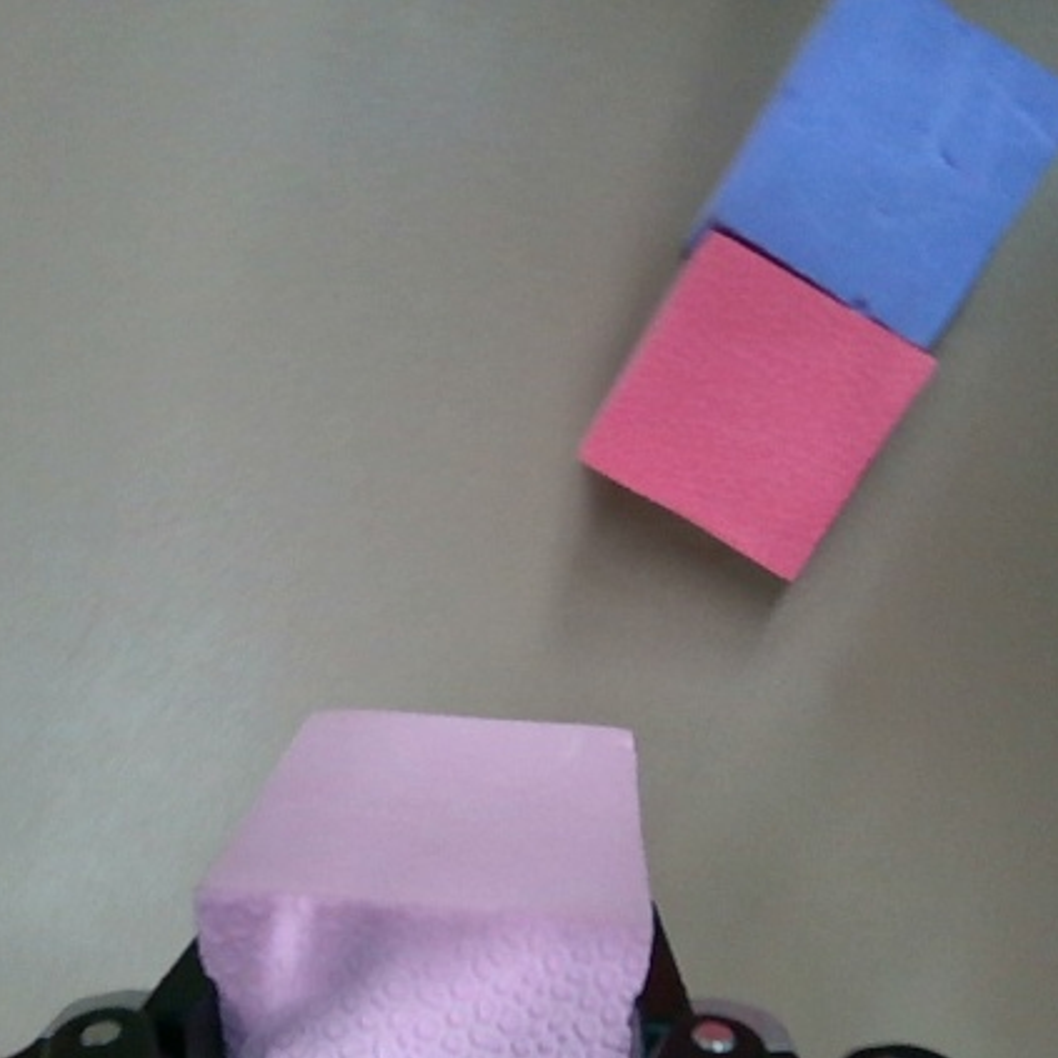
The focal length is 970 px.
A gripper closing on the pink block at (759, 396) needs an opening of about 6.1 centimetres.
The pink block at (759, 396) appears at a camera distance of 22.9 centimetres.
